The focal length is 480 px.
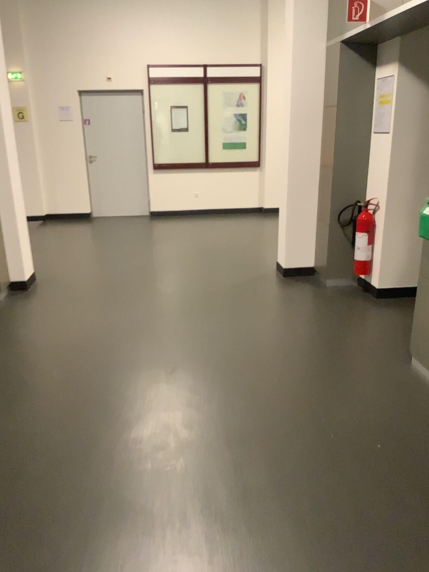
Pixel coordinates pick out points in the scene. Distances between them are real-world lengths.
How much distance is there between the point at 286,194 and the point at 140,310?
1801 millimetres

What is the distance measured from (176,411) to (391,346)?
5.24 feet

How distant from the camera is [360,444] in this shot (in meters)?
2.25

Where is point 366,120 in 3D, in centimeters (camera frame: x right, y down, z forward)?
(129, -134, 403)

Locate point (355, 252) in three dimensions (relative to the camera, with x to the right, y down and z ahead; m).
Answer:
(1.24, -0.24, 4.19)

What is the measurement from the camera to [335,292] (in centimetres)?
428

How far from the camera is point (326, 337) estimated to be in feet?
11.2

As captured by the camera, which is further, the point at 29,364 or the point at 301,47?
the point at 301,47

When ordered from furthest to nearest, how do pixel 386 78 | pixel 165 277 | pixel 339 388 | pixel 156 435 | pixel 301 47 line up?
pixel 165 277, pixel 301 47, pixel 386 78, pixel 339 388, pixel 156 435

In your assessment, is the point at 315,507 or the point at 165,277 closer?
the point at 315,507

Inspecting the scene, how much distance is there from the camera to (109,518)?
185 centimetres

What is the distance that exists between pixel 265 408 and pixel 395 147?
2391 mm

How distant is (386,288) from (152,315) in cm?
200

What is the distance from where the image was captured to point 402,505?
190 cm

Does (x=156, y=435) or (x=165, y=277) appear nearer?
(x=156, y=435)

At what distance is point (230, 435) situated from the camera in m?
2.34

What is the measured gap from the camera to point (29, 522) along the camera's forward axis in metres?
1.83

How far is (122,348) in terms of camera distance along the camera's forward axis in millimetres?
3289

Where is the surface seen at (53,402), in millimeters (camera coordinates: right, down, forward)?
(-885, 678, 2648)

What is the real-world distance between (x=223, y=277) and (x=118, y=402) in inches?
91.4

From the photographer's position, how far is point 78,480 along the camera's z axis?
2.05 m

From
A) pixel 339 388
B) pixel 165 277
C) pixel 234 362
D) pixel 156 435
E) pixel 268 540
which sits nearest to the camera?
pixel 268 540

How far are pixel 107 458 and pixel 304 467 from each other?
89cm
